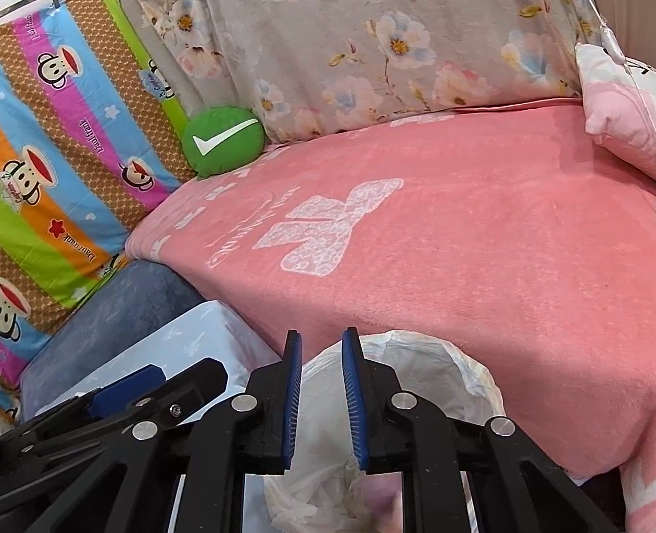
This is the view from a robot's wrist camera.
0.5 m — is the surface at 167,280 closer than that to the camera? No
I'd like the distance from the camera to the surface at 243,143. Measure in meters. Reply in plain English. From where the picture was taken, the surface at 243,143 is about 1.210 m away.
